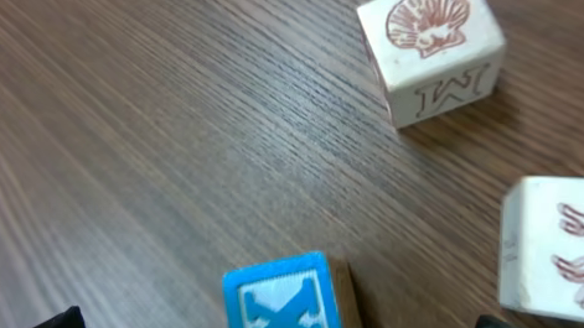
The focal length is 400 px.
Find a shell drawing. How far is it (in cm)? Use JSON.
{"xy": [425, 20], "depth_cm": 10.6}
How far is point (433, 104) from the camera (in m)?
0.120
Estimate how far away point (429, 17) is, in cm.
10.6
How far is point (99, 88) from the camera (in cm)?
18.4
